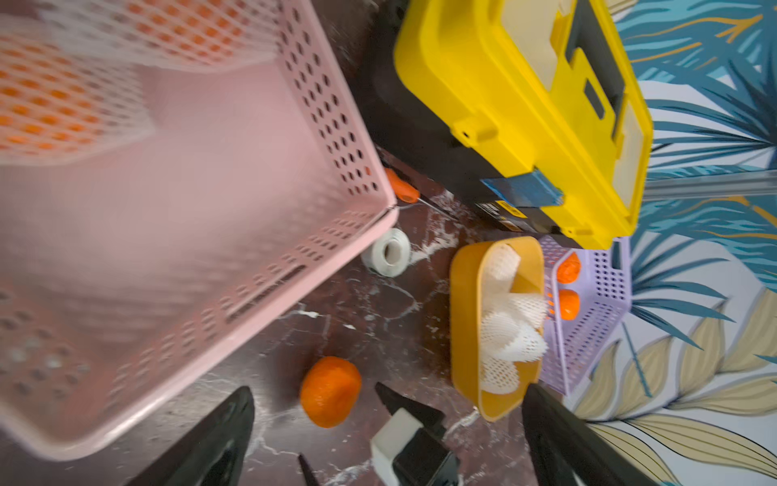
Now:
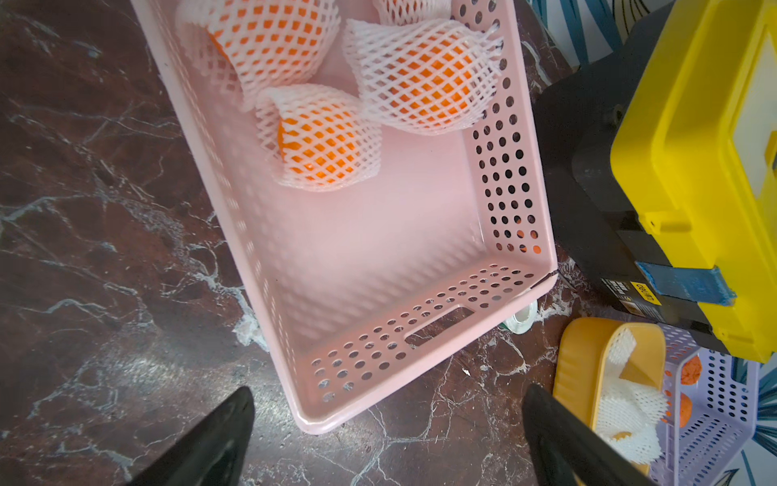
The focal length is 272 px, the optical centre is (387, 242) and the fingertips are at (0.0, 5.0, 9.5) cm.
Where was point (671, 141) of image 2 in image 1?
[444, 36]
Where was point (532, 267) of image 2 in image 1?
[375, 206]
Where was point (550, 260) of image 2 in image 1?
[387, 195]
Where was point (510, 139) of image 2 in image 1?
[314, 64]
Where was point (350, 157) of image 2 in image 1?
[67, 111]
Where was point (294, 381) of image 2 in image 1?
[46, 408]
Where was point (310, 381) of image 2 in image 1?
[99, 394]
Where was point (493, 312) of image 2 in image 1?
[324, 262]
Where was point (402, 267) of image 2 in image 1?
[239, 238]
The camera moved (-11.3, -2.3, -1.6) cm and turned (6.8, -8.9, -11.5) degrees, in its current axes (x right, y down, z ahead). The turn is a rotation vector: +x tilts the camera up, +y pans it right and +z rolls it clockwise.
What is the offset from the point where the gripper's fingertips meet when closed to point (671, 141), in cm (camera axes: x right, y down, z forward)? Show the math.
Match in image 1: (444, 36)
Lens distortion: small
Without the rotation = (444, 36) rotated by (-6.8, 8.9, 11.5) degrees = (520, 92)
Parallax in x = 520 - 671 = -151 px
Pixels from centre = 520 - 387 = 133 px
Depth = (focal length × move right - pixels from centre × move ahead) / parallax = (272 × (-11.3) - 133 × (-1.6)) / (-151) = (-3073.6 - (-212.8)) / (-151) = -2860.8 / (-151) = 18.9 cm
Right of the camera ≈ 19.8 cm
Down from the camera ≈ -6.6 cm
From the fingertips = (right, down, depth) - fingertips = (19.8, -6.6, 18.9) - (0.0, 5.0, 9.5) = (19.8, -11.6, 9.4) cm
Is that point where the fingertips would close? no
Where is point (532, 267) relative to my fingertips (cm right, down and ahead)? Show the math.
Match in image 1: (375, 206)
Lens distortion: small
Without the rotation = (375, 206) rotated by (-6.8, 8.9, 11.5) degrees = (421, 241)
Parallax in x = 421 - 532 = -111 px
Pixels from centre = 421 - 387 = 34 px
Depth = (focal length × move right - pixels from centre × move ahead) / parallax = (272 × (-11.3) - 34 × (-1.6)) / (-111) = (-3073.6 - (-54.4)) / (-111) = -3019.2 / (-111) = 27.2 cm
Right of the camera ≈ 14.5 cm
Down from the camera ≈ 2.3 cm
From the fingertips = (right, down, depth) - fingertips = (14.5, 2.3, 27.2) - (0.0, 5.0, 9.5) = (14.5, -2.7, 17.7) cm
Is that point where the fingertips would close? no
